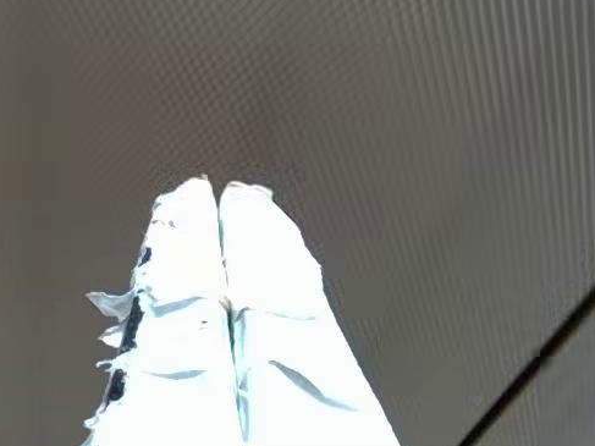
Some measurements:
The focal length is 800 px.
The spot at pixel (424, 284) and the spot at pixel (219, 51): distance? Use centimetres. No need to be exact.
About 8 centimetres, straight-line.
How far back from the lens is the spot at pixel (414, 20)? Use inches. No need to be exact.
Estimated at 6 inches.
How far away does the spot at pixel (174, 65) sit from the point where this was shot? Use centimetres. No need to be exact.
Somewhere near 15 centimetres.
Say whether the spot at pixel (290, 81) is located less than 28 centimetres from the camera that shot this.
yes
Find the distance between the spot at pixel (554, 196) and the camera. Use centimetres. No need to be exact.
Looks like 17 centimetres.
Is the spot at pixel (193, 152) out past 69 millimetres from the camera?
yes
